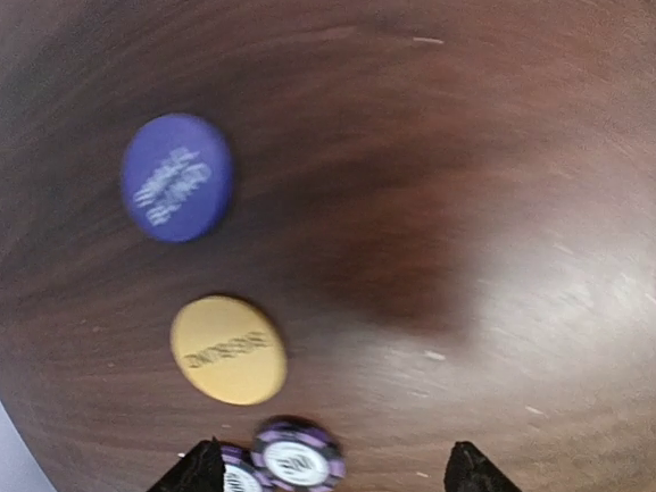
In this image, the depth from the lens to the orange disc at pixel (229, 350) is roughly 14 cm.
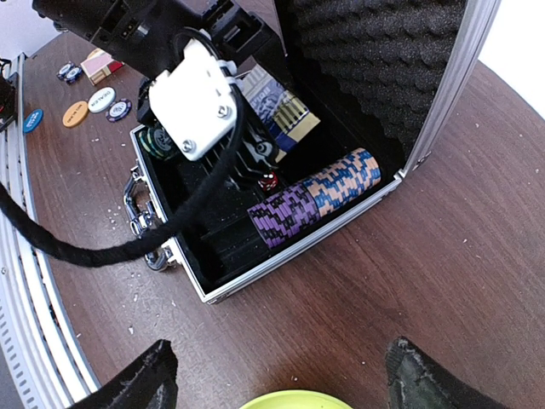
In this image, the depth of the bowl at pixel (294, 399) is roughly 19 cm.
